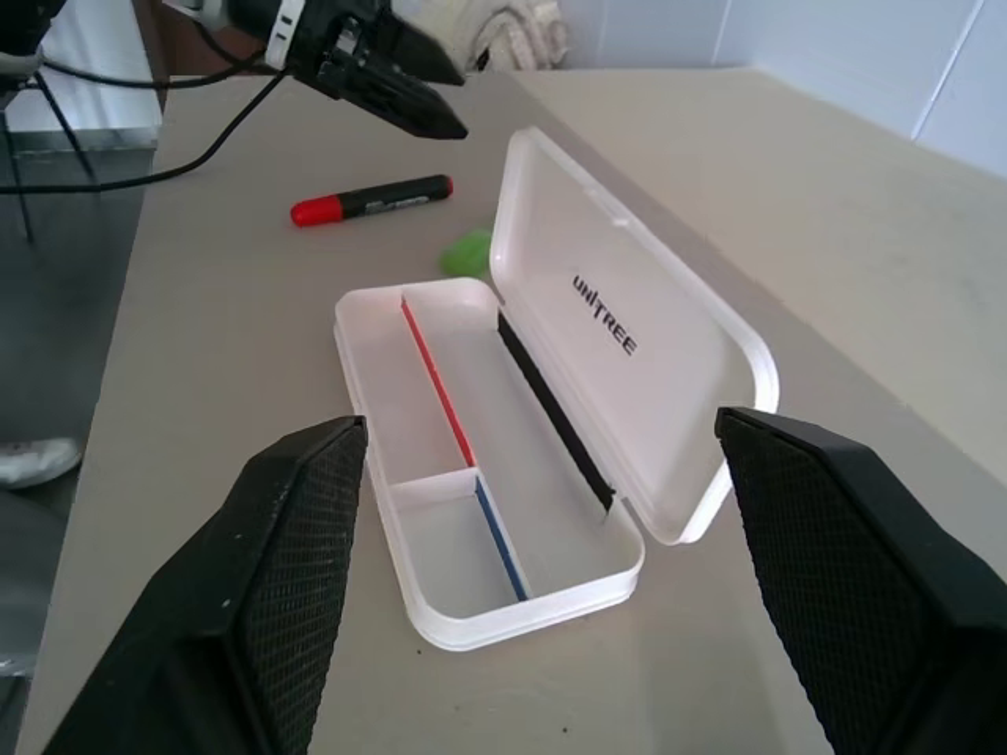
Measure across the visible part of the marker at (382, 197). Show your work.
Real span ≈ 12.7 cm
Opposite edges: (291, 217), (453, 183)
Apparent span = √((453 − 291)² + (217 − 183)²) = 166 px
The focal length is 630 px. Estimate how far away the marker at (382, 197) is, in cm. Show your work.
Depth = focal length × real span ÷ apparent span = 630 × 12.7 ÷ 166 = 48.2 cm
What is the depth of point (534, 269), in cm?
32.8
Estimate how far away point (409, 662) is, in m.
0.223
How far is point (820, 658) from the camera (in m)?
0.072
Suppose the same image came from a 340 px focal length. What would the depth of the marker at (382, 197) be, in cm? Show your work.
Depth = focal length × real span ÷ apparent span = 340 × 12.7 ÷ 166 = 26.0 cm
